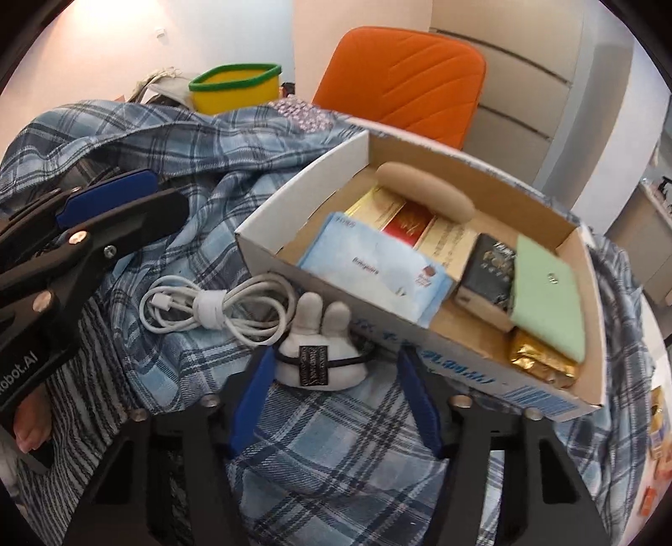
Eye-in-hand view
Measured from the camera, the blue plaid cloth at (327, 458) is 4.2 inches away.
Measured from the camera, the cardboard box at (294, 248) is 7.3 inches away.
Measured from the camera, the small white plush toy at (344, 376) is 4.9 inches away.
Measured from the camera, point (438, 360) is 4.7 inches away.
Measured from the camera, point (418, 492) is 3.8 inches away.
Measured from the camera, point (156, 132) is 5.9 inches away.
